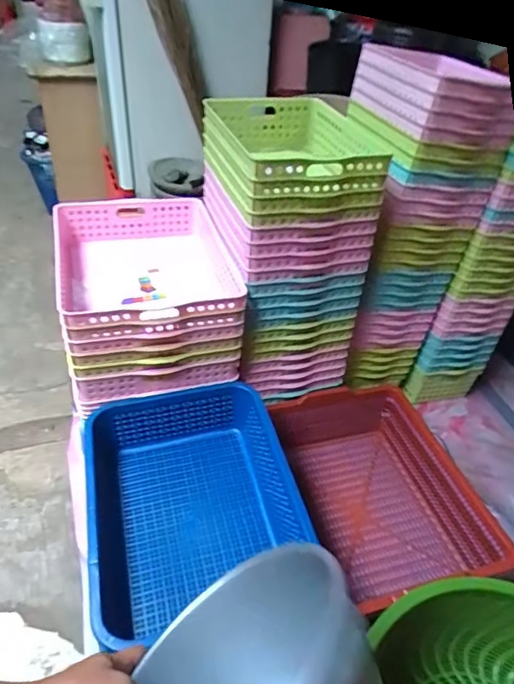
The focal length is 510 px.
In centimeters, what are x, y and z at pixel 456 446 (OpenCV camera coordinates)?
(40.3, 21.1, 103.9)

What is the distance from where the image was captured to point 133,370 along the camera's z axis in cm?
76.9

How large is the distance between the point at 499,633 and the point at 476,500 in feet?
1.19

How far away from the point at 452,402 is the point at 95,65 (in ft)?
6.26

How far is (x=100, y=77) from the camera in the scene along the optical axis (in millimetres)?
2208

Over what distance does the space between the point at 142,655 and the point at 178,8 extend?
1.79 metres

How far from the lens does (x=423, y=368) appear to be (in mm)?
1080

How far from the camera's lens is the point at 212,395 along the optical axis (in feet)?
2.65

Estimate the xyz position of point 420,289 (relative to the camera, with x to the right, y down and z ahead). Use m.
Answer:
(0.303, -0.097, 0.952)

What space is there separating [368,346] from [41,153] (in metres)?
1.86

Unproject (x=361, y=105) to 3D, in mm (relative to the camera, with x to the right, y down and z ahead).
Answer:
(191, -434, 941)

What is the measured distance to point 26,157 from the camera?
2201mm

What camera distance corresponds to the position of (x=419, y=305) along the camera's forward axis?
977 millimetres

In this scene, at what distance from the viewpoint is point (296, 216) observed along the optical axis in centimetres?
73.9

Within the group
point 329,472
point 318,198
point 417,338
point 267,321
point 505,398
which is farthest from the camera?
point 505,398

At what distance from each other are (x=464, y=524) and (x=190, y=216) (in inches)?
29.35

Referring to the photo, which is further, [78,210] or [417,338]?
[417,338]

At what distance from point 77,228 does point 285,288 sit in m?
0.41

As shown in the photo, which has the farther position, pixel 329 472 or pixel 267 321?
pixel 329 472

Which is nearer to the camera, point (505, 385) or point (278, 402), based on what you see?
point (278, 402)

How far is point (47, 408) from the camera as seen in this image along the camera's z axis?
1582 mm

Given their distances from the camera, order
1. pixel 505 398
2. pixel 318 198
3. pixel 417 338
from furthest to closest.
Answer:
pixel 505 398
pixel 417 338
pixel 318 198

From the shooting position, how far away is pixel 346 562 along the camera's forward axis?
2.679ft
